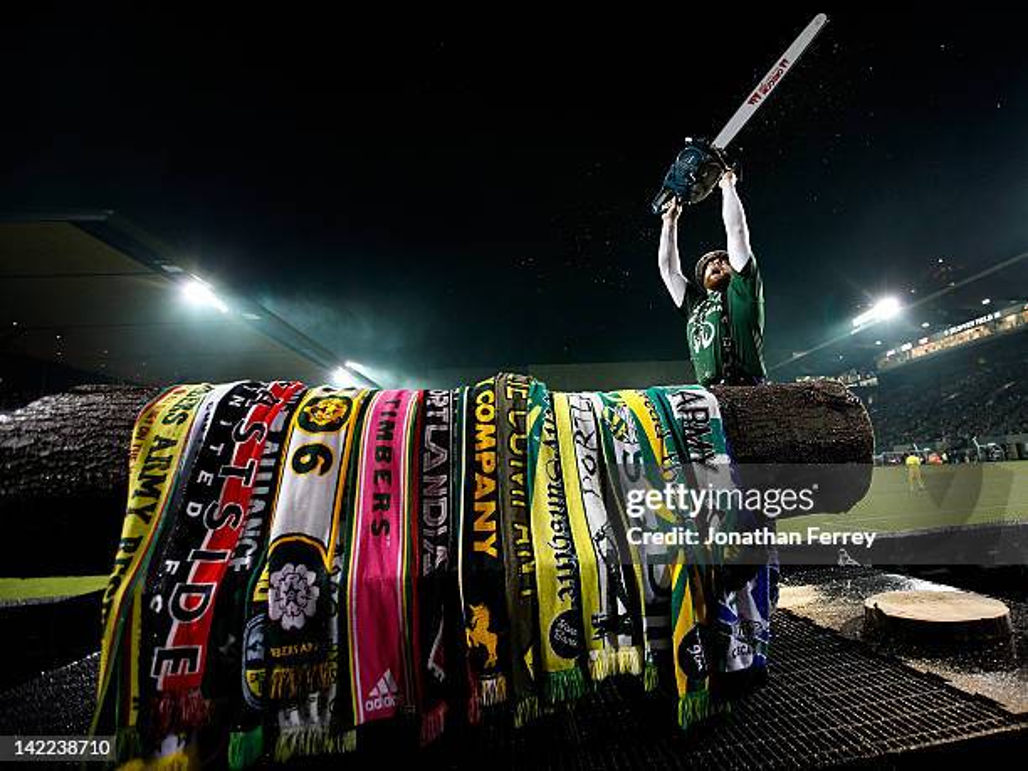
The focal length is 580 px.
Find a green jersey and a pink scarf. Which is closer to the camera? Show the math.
Green jersey: at (728, 330), depth ≈ 286.8 cm
Pink scarf: at (382, 560), depth ≈ 125.3 cm
Comparison: 125.3 < 286.8
Closer: pink scarf
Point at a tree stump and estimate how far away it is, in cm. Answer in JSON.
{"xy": [938, 618], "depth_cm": 188.3}
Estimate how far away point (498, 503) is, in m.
1.314
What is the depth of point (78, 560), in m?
1.406
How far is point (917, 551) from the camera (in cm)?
362.1
